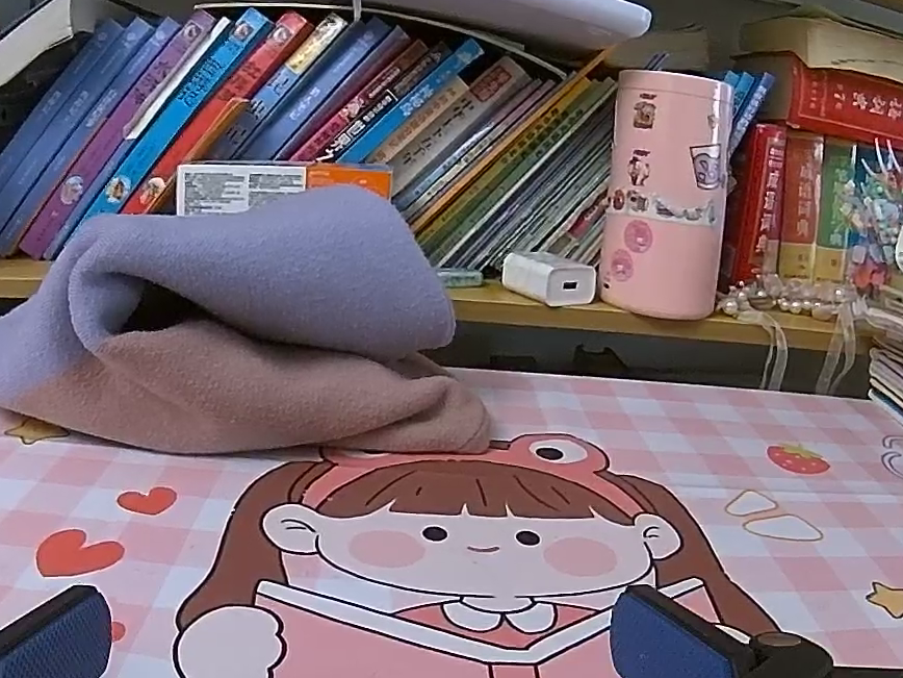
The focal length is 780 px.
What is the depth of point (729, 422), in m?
0.428
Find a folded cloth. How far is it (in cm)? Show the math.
Position in the image: (217, 329)
Edge pixels: (202, 216), (203, 454)
Apparent size = √((203 − 202)² + (454 − 216)²) = 238 px
True size ≈ 10.7 cm
Depth = focal length × true size ÷ apparent size = 780 × 10.7 ÷ 238 = 35.1 cm
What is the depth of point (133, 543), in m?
0.287
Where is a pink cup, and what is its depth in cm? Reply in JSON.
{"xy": [667, 194], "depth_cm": 46.1}
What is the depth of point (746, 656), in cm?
9.2
